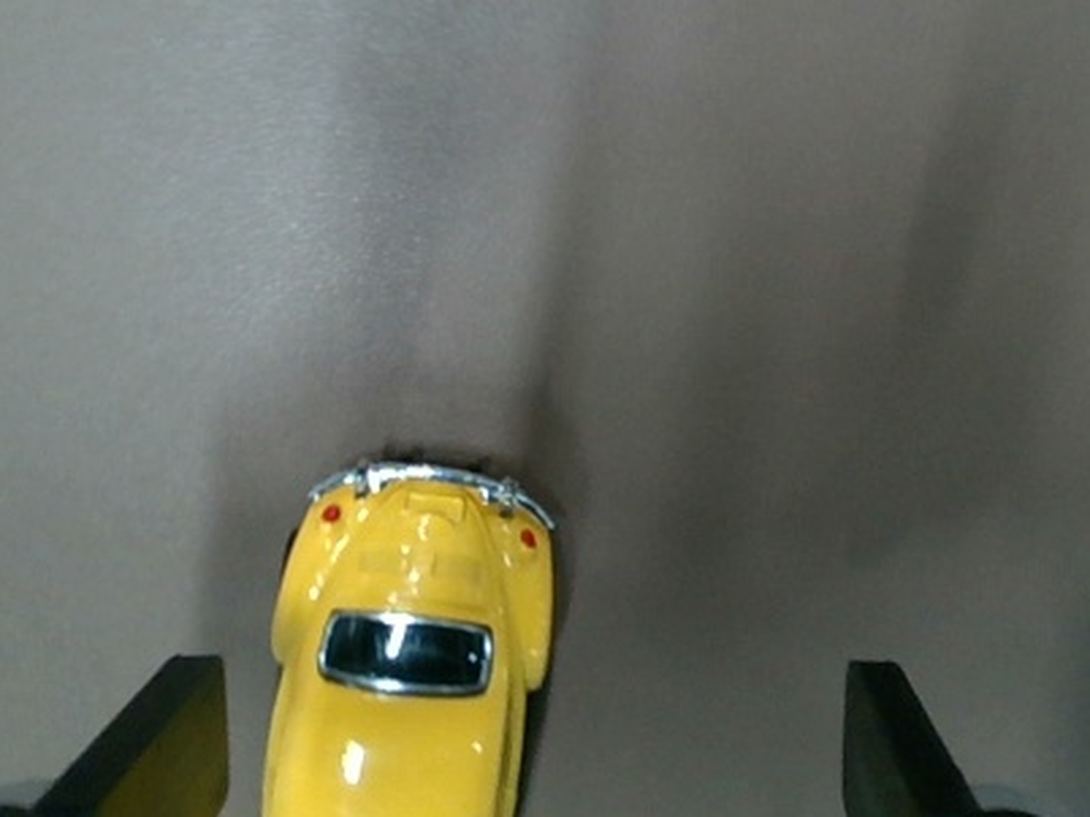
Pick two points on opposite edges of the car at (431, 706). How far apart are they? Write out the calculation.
True span ≈ 3.8 cm
Opposite edges: (280, 688), (525, 718)
Span in the image = √((525 - 280)² + (718 - 688)²) = 247 px
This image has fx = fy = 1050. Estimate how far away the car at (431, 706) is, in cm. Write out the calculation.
Depth = focal length × true span / span in the image = 1050 × 3.8 / 247 = 16.2 cm
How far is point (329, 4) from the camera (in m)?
0.172
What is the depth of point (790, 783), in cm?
20.3
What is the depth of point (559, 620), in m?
0.194
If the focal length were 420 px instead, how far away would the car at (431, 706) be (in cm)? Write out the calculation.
Depth = focal length × true span / span in the image = 420 × 3.8 / 247 = 6.5 cm
